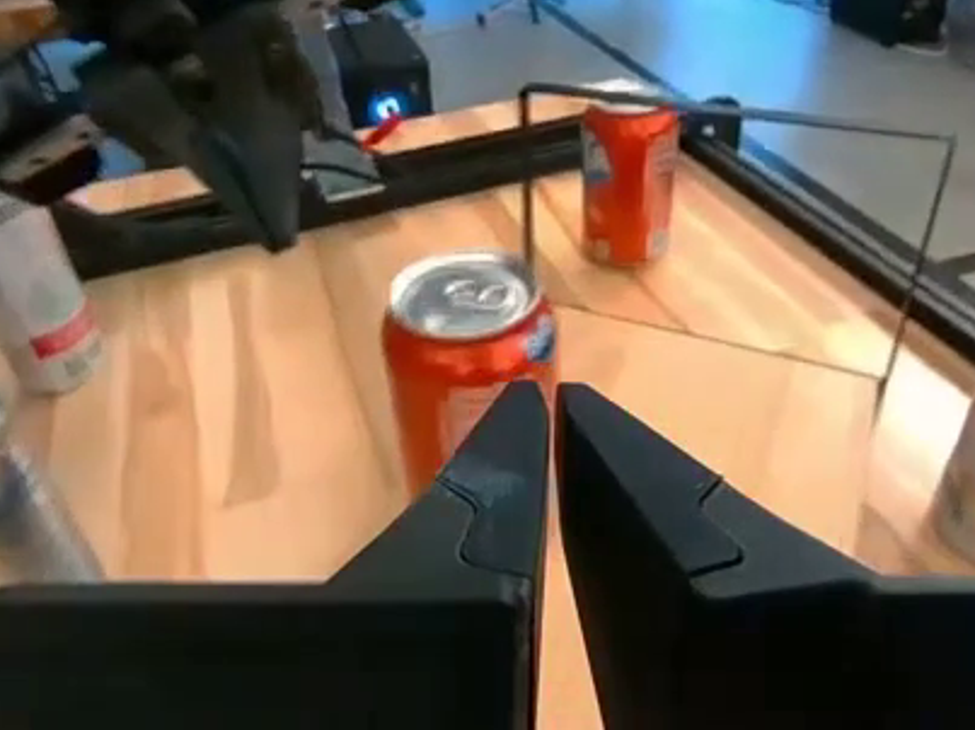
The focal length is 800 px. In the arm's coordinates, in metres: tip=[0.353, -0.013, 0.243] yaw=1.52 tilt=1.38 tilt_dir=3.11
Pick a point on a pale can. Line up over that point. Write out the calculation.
Pale can: at (1, 242)
Where the gripper would land: below the picture
Offset right in the picture: about -0.297 m
Offset up in the picture: about 0.313 m
Picture right, in the arm's axes = (cos(yaw), sin(yaw)) = (cos(1.52), sin(1.52)) = (0.051, 0.999)
Picture up, in the arm's axes = (-sin(yaw), cos(yaw)) = (-0.999, 0.051)
Move = offset right * picture right + offset up * picture up = -0.297 * (0.051, 0.999) + 0.313 * (-0.999, 0.051) = (-0.328, -0.281) m
Goal = tip + move = (0.353, -0.013) + (-0.328, -0.281) = (0.025, -0.294) m
Distance to move = sqrt((-0.328)^2 + (-0.281)^2) = 0.432 m
Lined up already (within 0.02 m)? 0.432 >= 0.02, so no
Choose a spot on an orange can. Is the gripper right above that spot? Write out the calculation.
Orange can: at (630, 134)
Where the gripper would land: below the picture
Offset right in the picture: about 0.075 m
Offset up in the picture: about 0.416 m
Picture right, in the arm's axes = (cos(yaw), sin(yaw)) = (cos(1.52), sin(1.52)) = (0.051, 0.999)
Picture up, in the arm's axes = (-sin(yaw), cos(yaw)) = (-0.999, 0.051)
Move = offset right * picture right + offset up * picture up = 0.075 * (0.051, 0.999) + 0.416 * (-0.999, 0.051) = (-0.412, 0.096) m
Goal = tip + move = (0.353, -0.013) + (-0.412, 0.096) = (-0.059, 0.083) m
Distance to move = sqrt((-0.412)^2 + 0.096^2) = 0.423 m
Lined up (within 0.02 m)? 0.423 >= 0.02, so no
